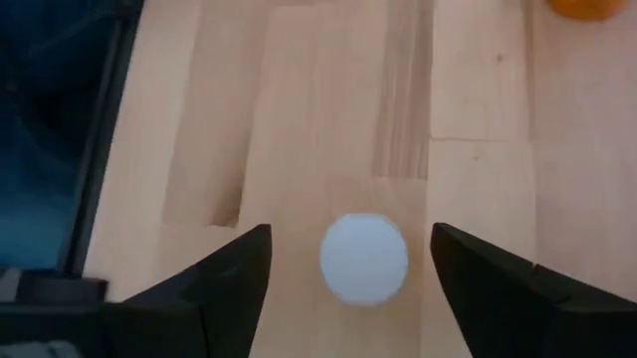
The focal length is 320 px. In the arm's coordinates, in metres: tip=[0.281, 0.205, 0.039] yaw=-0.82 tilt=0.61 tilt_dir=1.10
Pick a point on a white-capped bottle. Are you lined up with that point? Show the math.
White-capped bottle: pixel (363, 258)
Where the gripper would land, going straight down: (350, 235)
Offset right in the picture ≈ 0.006 m
Offset up in the picture ≈ -0.007 m
Picture right, in the arm's axes = (cos(yaw), sin(yaw)) = (cos(-0.82), sin(-0.82)) = (0.682, -0.731)
Picture up, in the arm's axes = (-sin(yaw), cos(yaw)) = (0.731, 0.682)
Move = offset right · picture right + offset up · picture up = 0.006 · (0.682, -0.731) + (-0.007) · (0.731, 0.682) = (-0.001, -0.009) m
New position = tip + move = (0.281, 0.205) + (-0.001, -0.009) = (0.280, 0.196) m
Length of the move = √((-0.001)² + (-0.009)²) = 0.009 m
Lined up (within 0.02 m)? 0.009 < 0.02, so yes
